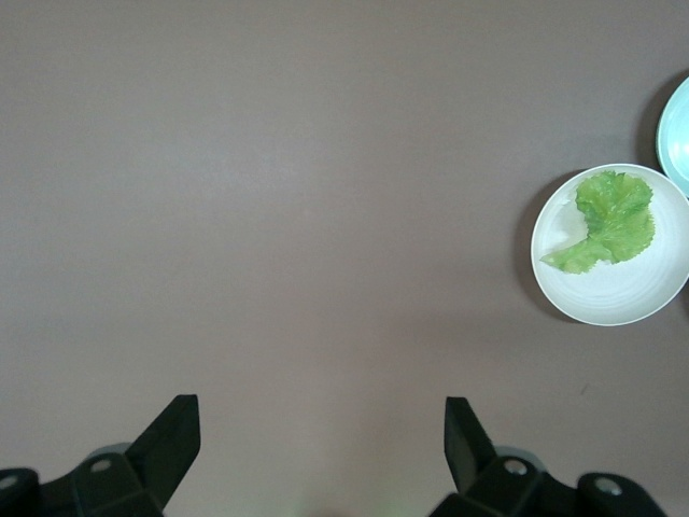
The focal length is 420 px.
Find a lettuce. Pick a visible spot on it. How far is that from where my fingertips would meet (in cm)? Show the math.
Where the fingertips would meet: pixel (321, 420), depth ≈ 16.4 cm
Lettuce: pixel (614, 199), depth ≈ 57.8 cm
Forward = object depth - fingertip depth = 57.8 - 16.4 = 41.4 cm
Right of the fingertips ≈ 38.2 cm
Down from the fingertips ≈ -15.1 cm
Distance = sqrt(forward^2 + right^2 + down^2) = sqrt(41.4^2 + 38.2^2 + (-15.1)^2) = 58.3 cm
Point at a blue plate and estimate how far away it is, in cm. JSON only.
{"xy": [673, 128], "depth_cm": 56.5}
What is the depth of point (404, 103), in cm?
58.8
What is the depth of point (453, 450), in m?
0.135
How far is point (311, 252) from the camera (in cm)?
62.2
